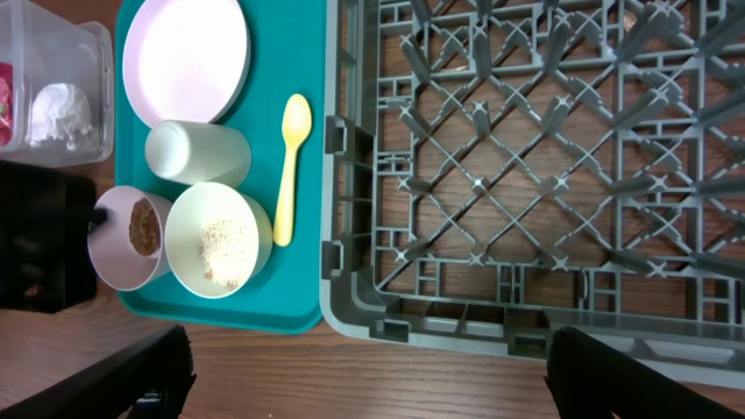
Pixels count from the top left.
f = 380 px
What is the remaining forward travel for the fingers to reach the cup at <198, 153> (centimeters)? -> 28.0
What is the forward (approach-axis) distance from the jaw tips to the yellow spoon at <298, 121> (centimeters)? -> 32.5
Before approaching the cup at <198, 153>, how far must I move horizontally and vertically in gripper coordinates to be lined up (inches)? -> left: 6.6; down: 1.3
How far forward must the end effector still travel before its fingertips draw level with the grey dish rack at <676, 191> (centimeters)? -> 19.2
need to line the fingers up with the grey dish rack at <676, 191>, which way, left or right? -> right
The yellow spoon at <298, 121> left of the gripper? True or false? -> true
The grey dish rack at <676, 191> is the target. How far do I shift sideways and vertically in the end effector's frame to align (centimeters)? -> right: 23.2; down: 3.5
